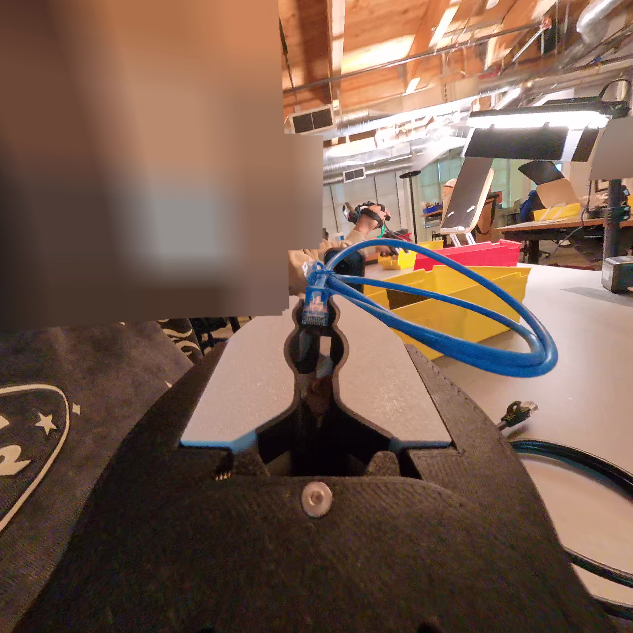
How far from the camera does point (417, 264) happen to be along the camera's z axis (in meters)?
0.869

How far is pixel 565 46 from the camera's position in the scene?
377.1cm

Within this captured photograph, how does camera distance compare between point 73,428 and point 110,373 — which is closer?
point 73,428

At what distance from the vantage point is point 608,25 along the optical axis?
3074 millimetres

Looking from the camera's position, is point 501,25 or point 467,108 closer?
point 501,25

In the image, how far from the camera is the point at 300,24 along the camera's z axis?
10.245 ft

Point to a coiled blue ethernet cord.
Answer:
(444, 342)

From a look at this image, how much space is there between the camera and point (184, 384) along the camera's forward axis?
0.078 meters

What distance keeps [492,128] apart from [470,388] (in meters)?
0.756

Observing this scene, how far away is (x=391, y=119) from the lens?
164.93 inches

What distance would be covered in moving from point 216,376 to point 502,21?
6113 mm

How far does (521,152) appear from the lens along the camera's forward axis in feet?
2.227

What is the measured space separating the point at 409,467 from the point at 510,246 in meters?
1.005

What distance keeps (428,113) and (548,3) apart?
4.958 ft

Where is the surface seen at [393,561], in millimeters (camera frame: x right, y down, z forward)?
(12, 39, 43)

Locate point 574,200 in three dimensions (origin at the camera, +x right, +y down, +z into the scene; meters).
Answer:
(2.107, -0.944, 2.169)

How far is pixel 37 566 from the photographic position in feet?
0.358

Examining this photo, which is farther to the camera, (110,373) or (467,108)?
(467,108)
